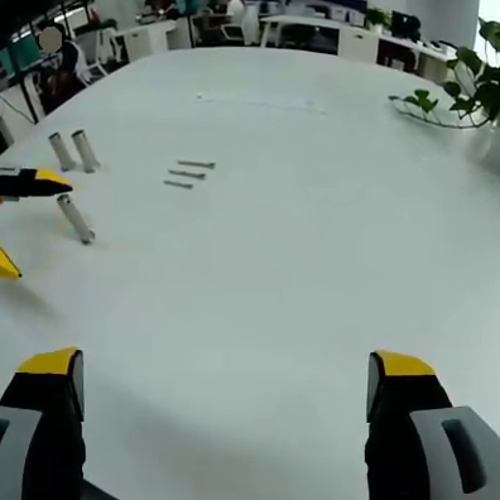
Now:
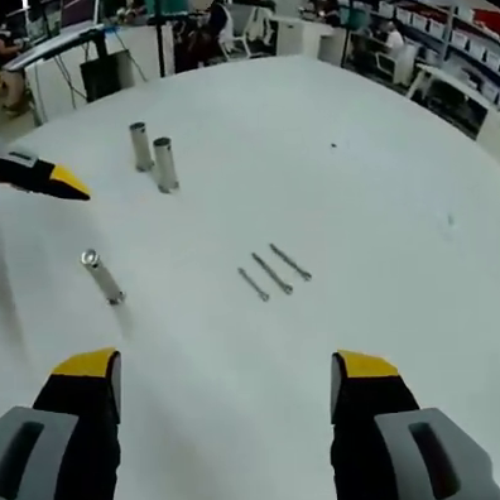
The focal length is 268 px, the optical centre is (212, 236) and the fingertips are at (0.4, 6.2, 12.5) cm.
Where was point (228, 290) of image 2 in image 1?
[161, 197]
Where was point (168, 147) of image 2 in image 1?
[83, 135]
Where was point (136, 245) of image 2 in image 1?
[87, 206]
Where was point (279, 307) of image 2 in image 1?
[202, 191]
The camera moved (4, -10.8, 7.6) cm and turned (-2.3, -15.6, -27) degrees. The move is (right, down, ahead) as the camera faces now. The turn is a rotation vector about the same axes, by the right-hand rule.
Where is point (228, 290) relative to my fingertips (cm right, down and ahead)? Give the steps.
In image 1: (161, 197)
Lens distortion: small
Without the rotation = (161, 197) rotated by (2.3, 15.6, 27) degrees = (258, 184)
Disparity in y = 184 - 290 = -106 px
Pixels from centre = 184 - 236 = -52 px
Depth = (focal length * move down - pixels from centre * move ahead) / disparity = (268 * (-10.8) - (-52) * 7.6) / (-106) = (-2894.4 - (-395.2)) / (-106) = -2499.2 / (-106) = 23.6 cm
Right of the camera = (x - centre x) * depth / focal length = (228 - 212) * 23.6 / 268 = 1.4 cm
Down from the camera = (y - centre y) * depth / focal length = (290 - 236) * 23.6 / 268 = 4.8 cm
Offset = (right, down, depth) - fingertips = (1.4, 4.8, 23.6) - (0.4, 6.2, 12.5) = (1.0, -1.4, 11.1) cm
Would the fingertips close on that exact spot? no
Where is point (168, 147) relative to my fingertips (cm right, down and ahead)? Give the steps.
In image 1: (83, 135)
Lens distortion: too large to triangulate
Depth by eye ≈ 26.6 cm
Right of the camera ≈ -4.6 cm
Down from the camera ≈ -9.3 cm
Offset = (right, down, depth) - fingertips = (-4.6, -9.3, 26.6) - (0.4, 6.2, 12.5) = (-5.0, -15.5, 14.1) cm
Would the fingertips close on that exact spot? no
